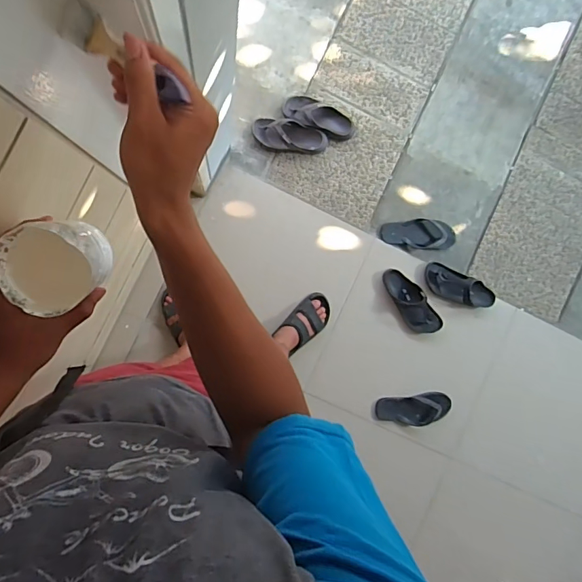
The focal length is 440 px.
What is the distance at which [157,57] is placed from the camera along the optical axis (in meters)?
0.32

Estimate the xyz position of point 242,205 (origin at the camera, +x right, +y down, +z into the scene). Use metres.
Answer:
(-0.170, -0.297, 1.487)

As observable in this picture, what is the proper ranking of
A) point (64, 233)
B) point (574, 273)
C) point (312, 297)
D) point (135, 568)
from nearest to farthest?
point (135, 568) → point (64, 233) → point (312, 297) → point (574, 273)

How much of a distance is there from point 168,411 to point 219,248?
1008mm

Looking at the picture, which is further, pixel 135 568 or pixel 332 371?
pixel 332 371

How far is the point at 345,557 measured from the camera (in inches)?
11.64

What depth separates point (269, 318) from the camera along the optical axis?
157.0 centimetres

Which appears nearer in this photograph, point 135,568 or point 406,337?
point 135,568

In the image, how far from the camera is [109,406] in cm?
49.7

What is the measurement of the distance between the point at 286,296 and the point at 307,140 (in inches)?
21.81

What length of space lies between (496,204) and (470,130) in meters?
0.30

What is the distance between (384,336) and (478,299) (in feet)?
1.22

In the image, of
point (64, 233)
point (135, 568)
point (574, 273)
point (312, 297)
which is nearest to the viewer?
point (135, 568)

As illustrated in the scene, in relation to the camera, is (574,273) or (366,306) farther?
(574,273)

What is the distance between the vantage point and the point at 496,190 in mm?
1691

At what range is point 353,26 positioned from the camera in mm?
1550

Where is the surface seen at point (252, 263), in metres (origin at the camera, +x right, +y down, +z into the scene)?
(-0.135, -0.099, 1.529)

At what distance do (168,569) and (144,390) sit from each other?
1.082ft

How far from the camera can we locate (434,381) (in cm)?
174.1

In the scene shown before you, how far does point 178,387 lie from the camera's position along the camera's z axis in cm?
60.4

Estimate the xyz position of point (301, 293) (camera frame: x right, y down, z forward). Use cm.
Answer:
(3.3, 0.5, 157.1)

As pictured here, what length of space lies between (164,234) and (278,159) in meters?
1.25

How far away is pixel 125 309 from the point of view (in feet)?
4.72
